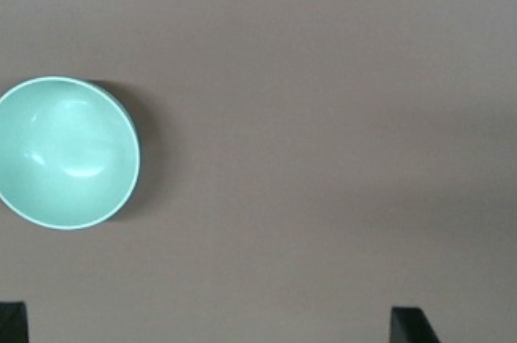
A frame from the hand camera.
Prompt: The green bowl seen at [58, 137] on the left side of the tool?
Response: Yes

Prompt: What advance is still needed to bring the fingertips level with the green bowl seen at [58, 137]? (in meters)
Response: 0.409 m

